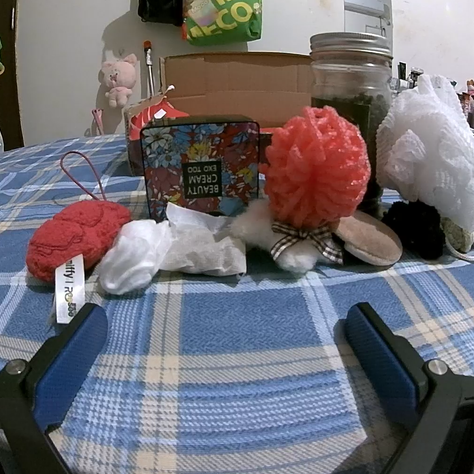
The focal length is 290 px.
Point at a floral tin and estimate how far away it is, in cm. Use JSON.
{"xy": [202, 170], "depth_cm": 16.2}
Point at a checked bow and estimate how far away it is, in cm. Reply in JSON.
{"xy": [284, 244], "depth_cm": 12.6}
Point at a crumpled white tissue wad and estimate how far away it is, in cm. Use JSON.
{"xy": [174, 253], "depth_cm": 13.2}
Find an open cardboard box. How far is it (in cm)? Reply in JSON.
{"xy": [240, 86], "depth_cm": 45.9}
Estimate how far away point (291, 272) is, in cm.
13.4
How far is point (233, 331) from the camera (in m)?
0.103
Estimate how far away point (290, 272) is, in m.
0.135
